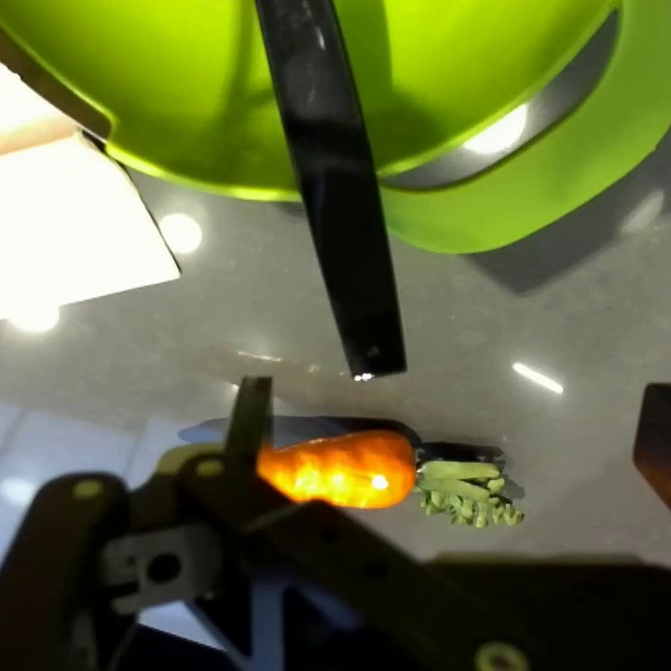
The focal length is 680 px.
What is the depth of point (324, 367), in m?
0.35
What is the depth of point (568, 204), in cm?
19.3
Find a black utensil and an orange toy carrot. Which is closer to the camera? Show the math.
Black utensil: at (337, 204), depth ≈ 18.3 cm
Orange toy carrot: at (337, 468), depth ≈ 34.5 cm
Depths: 18.3 < 34.5
Closer to the camera: black utensil
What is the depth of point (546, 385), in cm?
35.2
